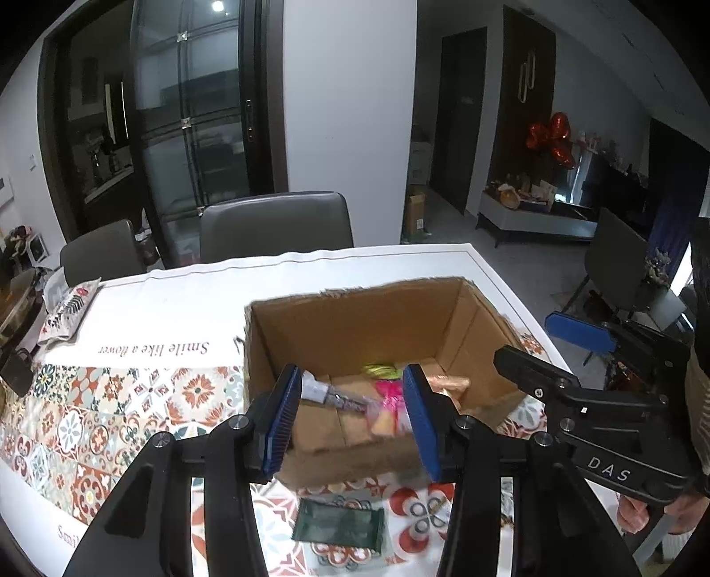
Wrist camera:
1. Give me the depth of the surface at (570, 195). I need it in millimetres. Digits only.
2279
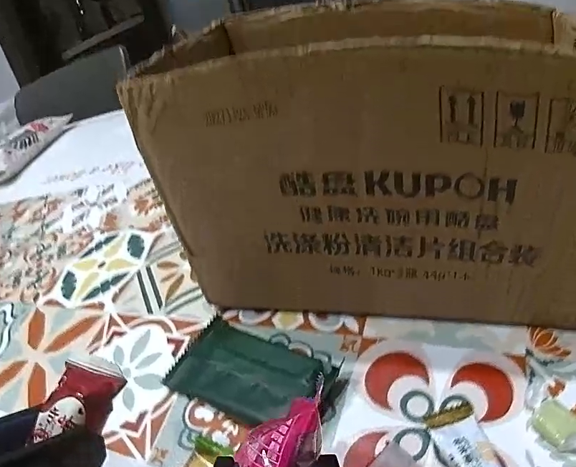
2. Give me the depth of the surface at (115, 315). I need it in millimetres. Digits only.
295
